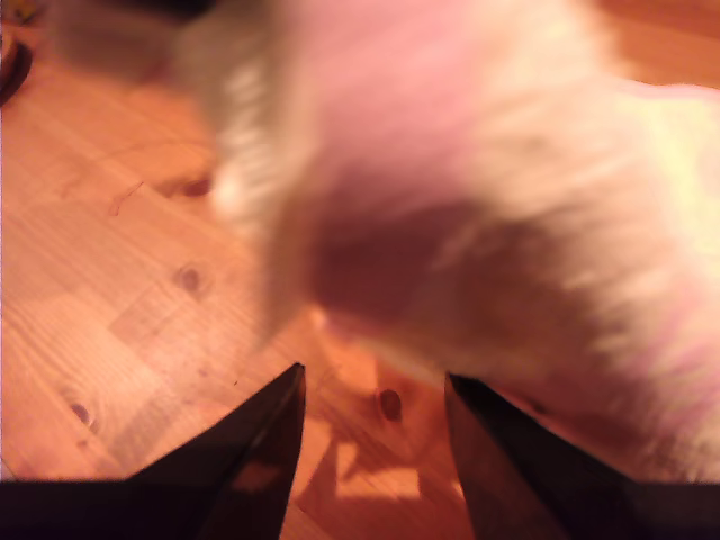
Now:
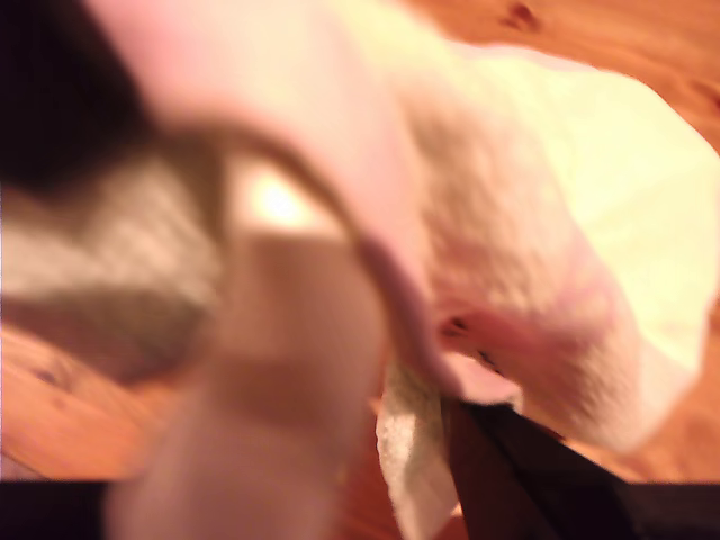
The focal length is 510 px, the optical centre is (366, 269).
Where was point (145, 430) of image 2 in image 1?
hidden
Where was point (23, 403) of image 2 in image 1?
[49, 432]
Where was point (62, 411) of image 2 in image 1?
[79, 448]
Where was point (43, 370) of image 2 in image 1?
[77, 403]
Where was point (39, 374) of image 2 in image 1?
[73, 405]
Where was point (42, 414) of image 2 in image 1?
[61, 448]
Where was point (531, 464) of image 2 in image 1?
on the gripper
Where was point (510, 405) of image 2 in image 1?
on the gripper
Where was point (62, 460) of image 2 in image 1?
hidden
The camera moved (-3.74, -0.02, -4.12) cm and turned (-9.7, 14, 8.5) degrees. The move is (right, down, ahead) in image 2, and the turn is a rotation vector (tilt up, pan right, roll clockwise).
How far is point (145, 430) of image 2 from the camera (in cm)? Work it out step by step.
Same point in image 1: hidden, so can't triangulate
Estimated depth: about 29.1 cm
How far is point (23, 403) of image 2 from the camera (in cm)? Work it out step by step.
Same point in image 1: (49, 432)
Lens distortion: small
With the camera's turn undone = (49, 432) rotated by (9.7, -14, -8.5) degrees = (-106, 425)
Disparity in x = -106 - 23 = -129 px
Pixels from centre = -106 - 366 = -472 px
Depth = (focal length * move right - pixels from centre * move ahead) / disparity = (510 * (-3.74) - (-472) * (-4.12)) / (-129) = (-1907.4 - 1944.64) / (-129) = -3852.04 / (-129) = 29.9 cm
